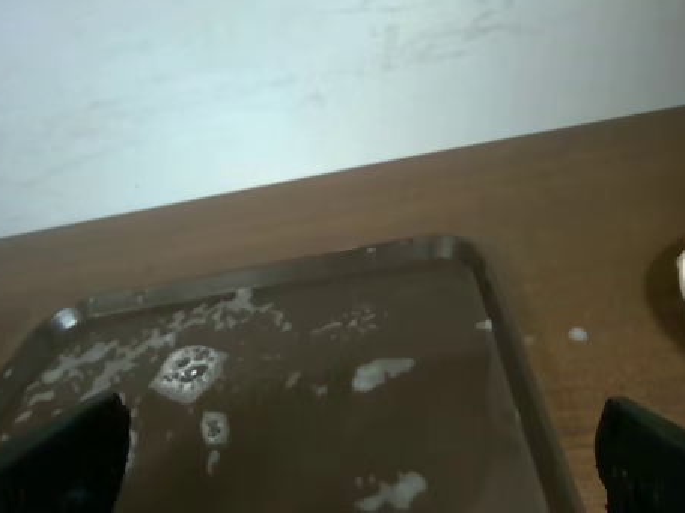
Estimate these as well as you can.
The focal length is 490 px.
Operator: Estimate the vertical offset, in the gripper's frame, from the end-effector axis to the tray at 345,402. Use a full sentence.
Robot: The gripper's vertical error to the tray at 345,402, expressed in its own frame, is 0.156m down.
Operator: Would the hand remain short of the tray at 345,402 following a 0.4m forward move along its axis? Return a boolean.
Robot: false
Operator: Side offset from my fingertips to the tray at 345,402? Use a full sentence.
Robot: Seen from the wrist camera, the tray at 345,402 is offset from the fingertips by 0.010m to the left.
